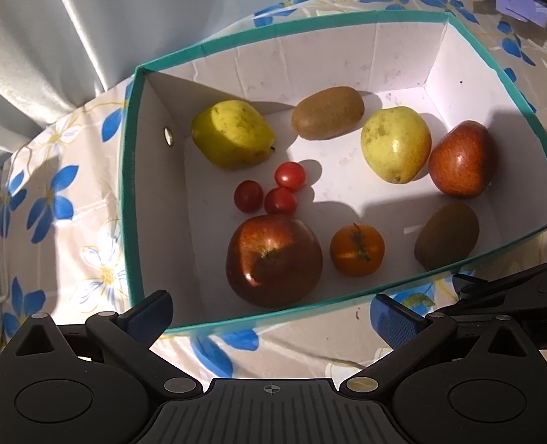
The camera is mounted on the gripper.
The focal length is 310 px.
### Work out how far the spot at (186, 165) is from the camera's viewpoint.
That's 0.298 m.

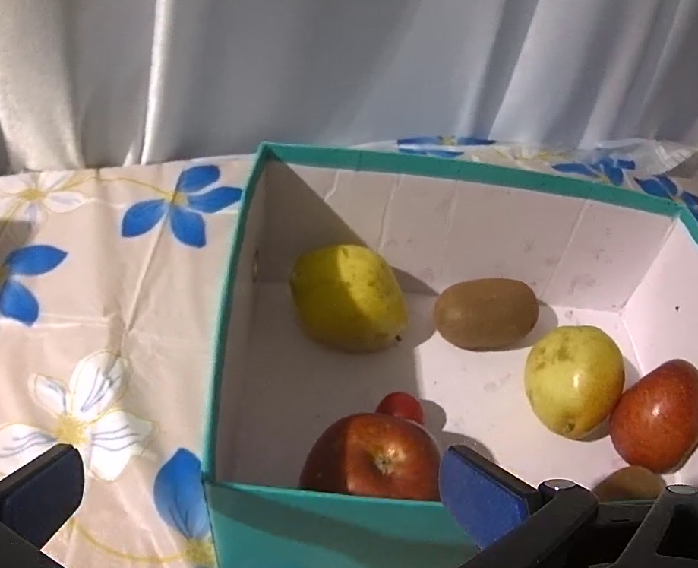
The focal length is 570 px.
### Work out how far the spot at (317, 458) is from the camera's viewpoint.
That's 0.247 m.

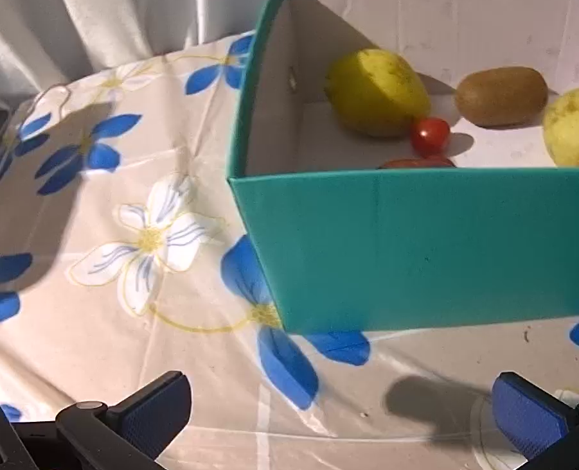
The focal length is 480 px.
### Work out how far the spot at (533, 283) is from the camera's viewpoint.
That's 0.195 m.

